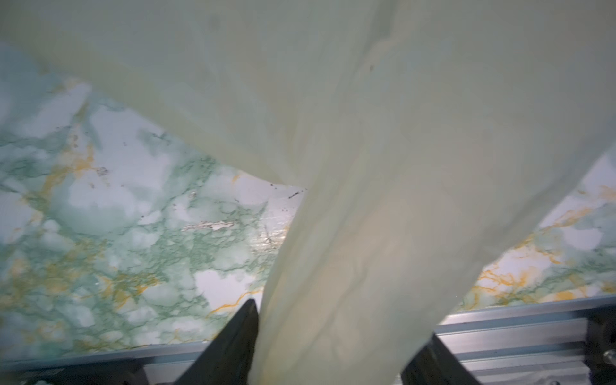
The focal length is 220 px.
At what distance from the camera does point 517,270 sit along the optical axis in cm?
17.7

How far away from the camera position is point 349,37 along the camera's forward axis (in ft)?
0.472

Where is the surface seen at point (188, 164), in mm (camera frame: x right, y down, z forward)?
(-108, -16, 169)

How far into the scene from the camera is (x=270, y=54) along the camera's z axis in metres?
0.149

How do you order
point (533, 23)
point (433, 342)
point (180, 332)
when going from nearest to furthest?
point (433, 342)
point (533, 23)
point (180, 332)

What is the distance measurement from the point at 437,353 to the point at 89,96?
0.258 metres

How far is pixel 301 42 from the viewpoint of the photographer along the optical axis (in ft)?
0.479

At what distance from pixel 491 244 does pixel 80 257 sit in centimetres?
34.7

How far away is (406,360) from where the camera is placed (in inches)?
3.03

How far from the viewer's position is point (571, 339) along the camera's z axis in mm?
188

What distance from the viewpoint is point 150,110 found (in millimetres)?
162

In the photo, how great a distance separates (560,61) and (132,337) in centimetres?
41.0

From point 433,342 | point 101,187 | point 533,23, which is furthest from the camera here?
point 101,187

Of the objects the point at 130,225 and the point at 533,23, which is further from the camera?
the point at 130,225

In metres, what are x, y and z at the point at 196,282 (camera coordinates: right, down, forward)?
(-0.114, 0.080, 0.190)

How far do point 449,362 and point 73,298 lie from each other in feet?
0.995

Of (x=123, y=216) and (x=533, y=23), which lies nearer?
(x=533, y=23)

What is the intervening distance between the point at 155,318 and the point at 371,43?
0.931ft

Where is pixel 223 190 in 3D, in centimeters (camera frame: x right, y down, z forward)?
(-8.2, 0.3, 17.2)

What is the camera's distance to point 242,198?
0.173 metres

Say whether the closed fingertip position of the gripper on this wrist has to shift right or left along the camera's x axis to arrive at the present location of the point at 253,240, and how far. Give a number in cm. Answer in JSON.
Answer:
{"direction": "left", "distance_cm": 5.9}

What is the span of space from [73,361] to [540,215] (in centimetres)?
43.9

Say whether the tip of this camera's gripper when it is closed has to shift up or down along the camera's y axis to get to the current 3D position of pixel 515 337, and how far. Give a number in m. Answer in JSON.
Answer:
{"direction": "down", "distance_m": 0.075}

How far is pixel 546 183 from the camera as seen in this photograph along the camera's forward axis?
16.1cm

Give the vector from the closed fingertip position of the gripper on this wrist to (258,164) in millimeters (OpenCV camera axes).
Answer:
(-51, -67, 71)

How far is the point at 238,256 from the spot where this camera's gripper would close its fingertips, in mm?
115

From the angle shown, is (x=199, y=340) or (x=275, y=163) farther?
(x=199, y=340)
